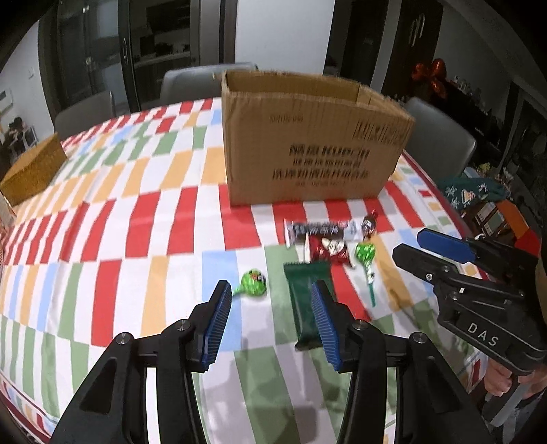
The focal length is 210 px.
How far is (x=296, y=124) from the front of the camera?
187mm

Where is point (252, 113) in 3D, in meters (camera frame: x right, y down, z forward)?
(-0.017, -0.109, 0.170)

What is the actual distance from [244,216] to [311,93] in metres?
0.228

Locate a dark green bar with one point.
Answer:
(306, 301)

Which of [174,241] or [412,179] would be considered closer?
[174,241]

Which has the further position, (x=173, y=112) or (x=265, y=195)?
(x=173, y=112)

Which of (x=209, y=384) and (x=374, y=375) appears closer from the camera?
(x=374, y=375)

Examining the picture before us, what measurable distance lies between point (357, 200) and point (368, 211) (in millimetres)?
25

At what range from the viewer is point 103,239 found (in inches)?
8.85

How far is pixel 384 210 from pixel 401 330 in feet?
0.611

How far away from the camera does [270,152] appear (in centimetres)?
21.1

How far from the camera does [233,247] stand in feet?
0.782

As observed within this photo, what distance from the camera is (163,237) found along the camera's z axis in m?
0.237

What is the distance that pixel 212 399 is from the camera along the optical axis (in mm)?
138

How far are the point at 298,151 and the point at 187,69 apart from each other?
69.7 centimetres

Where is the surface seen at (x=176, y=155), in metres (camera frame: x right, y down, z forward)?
(-0.176, -0.143, 0.345)

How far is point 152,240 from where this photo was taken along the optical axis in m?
0.233

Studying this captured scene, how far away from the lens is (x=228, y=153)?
8.05 inches
